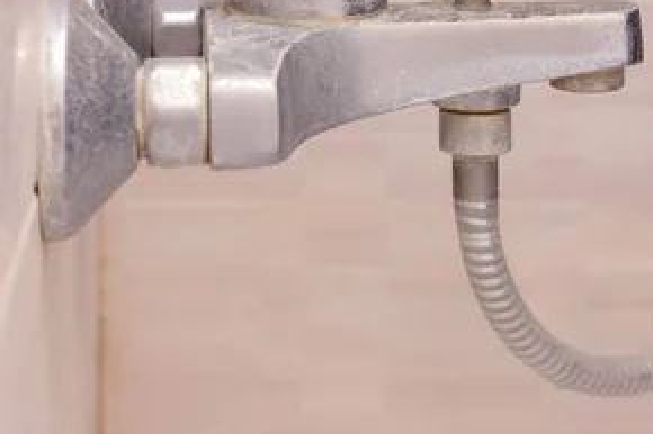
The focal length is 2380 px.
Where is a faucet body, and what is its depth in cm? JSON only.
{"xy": [298, 23], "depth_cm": 69.0}
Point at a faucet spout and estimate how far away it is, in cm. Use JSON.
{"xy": [392, 64], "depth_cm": 69.0}
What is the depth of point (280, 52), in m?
0.67
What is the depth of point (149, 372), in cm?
91.7
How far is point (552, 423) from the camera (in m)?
0.93
